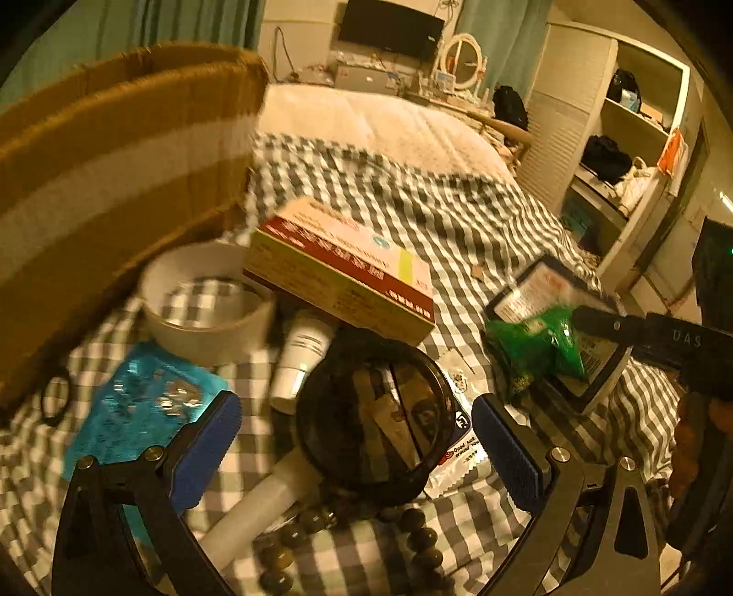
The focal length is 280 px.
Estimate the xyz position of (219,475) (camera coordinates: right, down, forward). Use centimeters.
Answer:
(-6.4, 7.5, 10.4)

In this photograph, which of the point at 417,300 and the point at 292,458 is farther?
the point at 417,300

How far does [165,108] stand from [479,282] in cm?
27.7

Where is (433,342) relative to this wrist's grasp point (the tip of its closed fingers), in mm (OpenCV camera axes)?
(49, -16, 46)

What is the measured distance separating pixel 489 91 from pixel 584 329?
254.0 cm

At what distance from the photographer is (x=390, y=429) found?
0.334 ft

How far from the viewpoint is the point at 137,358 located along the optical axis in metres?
0.119

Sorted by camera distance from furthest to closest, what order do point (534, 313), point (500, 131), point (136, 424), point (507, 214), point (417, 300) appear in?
point (500, 131) → point (507, 214) → point (534, 313) → point (417, 300) → point (136, 424)

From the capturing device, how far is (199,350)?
0.417ft

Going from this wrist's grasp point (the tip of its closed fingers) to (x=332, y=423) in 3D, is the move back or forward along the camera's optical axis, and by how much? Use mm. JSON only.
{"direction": "back", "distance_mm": 27}

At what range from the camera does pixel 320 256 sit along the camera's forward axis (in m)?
0.136

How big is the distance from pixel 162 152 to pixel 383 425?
169mm

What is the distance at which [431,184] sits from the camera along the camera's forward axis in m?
0.327

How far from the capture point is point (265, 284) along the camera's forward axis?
0.143m

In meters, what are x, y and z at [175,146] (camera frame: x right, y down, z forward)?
(-0.096, -0.089, 0.108)

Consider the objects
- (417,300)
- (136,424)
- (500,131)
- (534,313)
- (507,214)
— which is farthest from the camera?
(500,131)

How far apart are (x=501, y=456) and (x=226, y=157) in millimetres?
212

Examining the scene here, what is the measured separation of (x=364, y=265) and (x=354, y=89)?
1.814 meters

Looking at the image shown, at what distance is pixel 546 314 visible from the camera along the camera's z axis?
0.546 ft

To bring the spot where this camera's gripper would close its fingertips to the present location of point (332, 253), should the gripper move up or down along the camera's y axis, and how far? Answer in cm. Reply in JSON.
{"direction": "up", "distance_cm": 6.6}

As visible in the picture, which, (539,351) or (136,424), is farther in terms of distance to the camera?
(539,351)

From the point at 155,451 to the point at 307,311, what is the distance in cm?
10.6

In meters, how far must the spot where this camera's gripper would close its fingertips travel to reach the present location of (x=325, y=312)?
0.043

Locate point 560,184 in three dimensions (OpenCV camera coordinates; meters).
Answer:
(1.634, -1.035, 1.641)

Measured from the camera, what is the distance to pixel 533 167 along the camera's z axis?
1842mm

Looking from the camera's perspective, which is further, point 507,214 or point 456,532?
point 507,214

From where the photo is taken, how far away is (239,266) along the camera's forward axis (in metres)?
0.177
